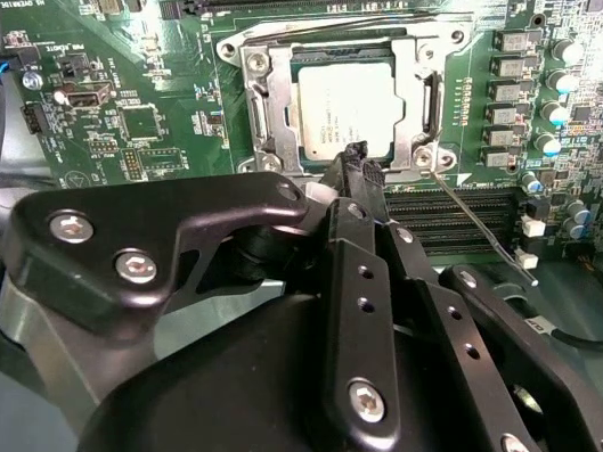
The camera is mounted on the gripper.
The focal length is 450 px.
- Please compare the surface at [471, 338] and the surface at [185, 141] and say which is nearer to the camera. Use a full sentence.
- Out of the surface at [471, 338] and the surface at [185, 141], closest to the camera is the surface at [471, 338].
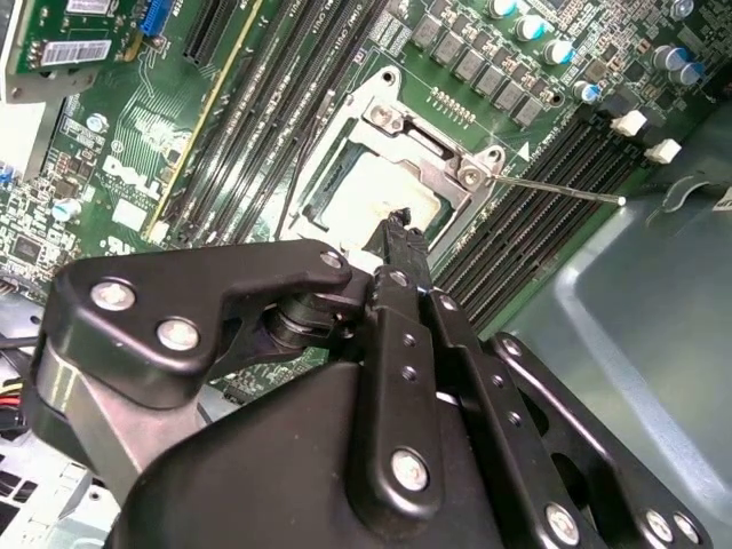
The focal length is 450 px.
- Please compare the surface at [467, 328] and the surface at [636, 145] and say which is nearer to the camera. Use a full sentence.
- Out of the surface at [467, 328] and the surface at [636, 145], closest to the camera is the surface at [467, 328].
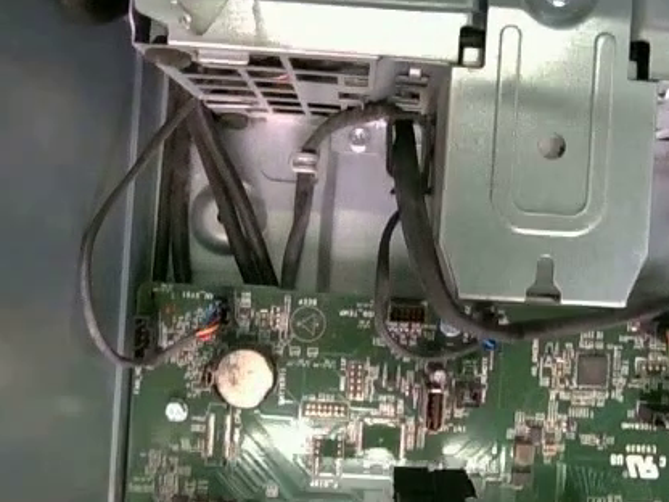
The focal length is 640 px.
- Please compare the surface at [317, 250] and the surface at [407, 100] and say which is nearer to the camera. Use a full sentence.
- Out of the surface at [317, 250] and the surface at [407, 100], closest to the camera is the surface at [407, 100].
